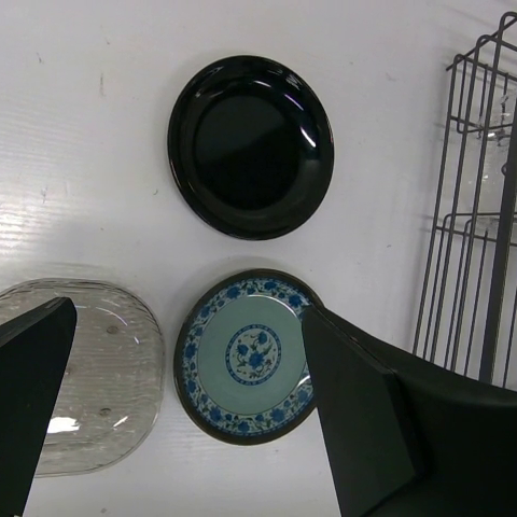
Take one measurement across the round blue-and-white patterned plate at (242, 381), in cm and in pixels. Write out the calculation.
Physical size ~ 14.8 cm
Edges: (239, 444), (252, 271)
Size in the image = sqrt((252 - 239)**2 + (444 - 271)**2) = 173 px
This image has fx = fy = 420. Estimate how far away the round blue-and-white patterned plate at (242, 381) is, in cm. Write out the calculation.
Depth = focal length * physical size / size in the image = 420 * 14.8 / 173 = 35.9 cm
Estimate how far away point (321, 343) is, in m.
0.126
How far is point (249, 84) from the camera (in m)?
0.350
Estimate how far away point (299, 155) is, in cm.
37.2
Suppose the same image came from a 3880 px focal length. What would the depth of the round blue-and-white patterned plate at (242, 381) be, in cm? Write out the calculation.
Depth = focal length * physical size / size in the image = 3880 * 14.8 / 173 = 331.9 cm
